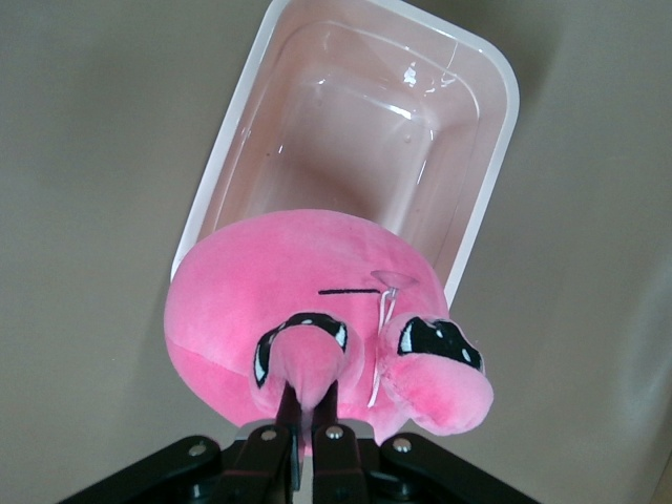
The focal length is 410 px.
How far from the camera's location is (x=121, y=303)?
0.458m

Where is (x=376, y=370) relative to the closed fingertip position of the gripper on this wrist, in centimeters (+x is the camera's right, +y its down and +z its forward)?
(2.7, -0.9, 1.3)

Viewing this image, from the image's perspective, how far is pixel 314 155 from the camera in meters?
0.469

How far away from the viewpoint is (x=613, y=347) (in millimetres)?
536

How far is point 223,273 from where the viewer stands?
0.704 ft

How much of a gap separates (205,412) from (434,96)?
447 millimetres

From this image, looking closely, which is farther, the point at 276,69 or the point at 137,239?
the point at 137,239

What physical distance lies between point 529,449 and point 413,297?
459 millimetres

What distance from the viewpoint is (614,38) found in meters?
0.507

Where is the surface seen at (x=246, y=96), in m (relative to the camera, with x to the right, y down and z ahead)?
(-0.077, -0.131, 0.337)

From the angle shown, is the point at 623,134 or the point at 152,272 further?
the point at 623,134

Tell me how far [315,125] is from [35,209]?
0.323 metres

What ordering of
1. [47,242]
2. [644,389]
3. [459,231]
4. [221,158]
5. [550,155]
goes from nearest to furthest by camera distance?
1. [221,158]
2. [459,231]
3. [47,242]
4. [550,155]
5. [644,389]

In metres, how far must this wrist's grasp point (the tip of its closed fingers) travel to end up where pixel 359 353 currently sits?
0.028

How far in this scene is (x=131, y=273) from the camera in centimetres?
45.7

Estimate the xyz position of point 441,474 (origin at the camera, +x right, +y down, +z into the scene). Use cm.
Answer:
(2.5, 5.3, 9.7)

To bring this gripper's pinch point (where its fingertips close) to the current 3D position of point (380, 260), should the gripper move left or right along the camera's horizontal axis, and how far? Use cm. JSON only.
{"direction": "right", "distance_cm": 3.3}

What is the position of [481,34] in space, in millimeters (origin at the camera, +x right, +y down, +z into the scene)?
(173, -266, 487)

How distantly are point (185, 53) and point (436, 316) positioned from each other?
0.423m

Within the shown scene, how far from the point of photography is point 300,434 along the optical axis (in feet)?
0.431

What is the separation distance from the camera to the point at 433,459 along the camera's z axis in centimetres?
10.4

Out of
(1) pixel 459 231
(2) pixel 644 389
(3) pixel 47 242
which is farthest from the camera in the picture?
(2) pixel 644 389

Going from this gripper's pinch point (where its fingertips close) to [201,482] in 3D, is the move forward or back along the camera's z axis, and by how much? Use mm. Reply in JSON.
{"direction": "back", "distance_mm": 59}

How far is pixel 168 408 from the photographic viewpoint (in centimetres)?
47.1

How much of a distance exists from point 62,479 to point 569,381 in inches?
24.85

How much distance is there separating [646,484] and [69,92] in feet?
2.874

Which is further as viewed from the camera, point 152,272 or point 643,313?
point 643,313
